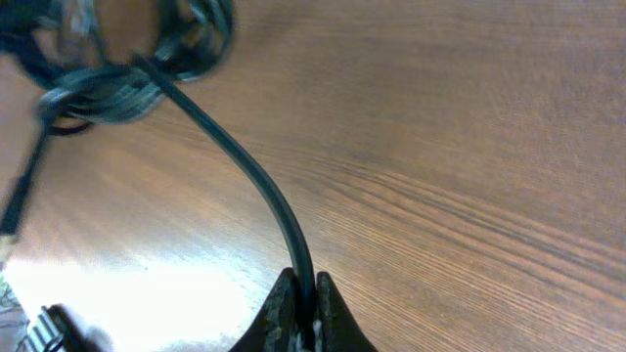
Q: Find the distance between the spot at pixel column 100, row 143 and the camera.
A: approximately 57.2cm
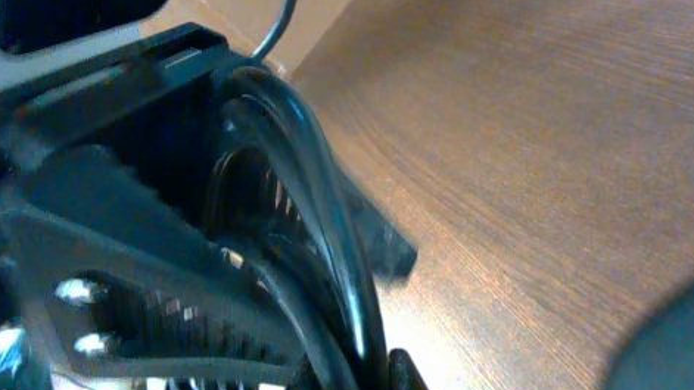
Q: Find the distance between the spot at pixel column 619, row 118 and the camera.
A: approximately 35.4cm
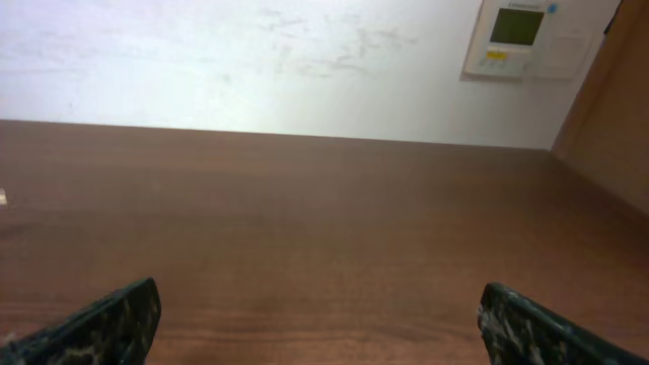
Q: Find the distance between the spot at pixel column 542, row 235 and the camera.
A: approximately 42.4cm
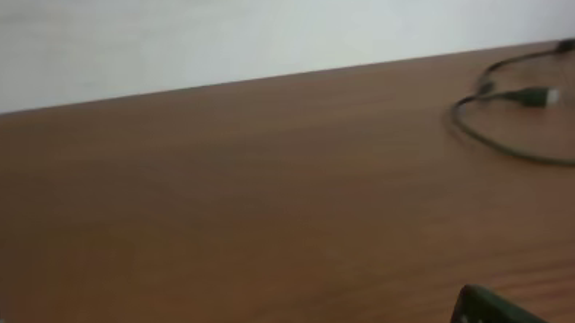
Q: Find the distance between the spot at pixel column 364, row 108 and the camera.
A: approximately 57.1cm
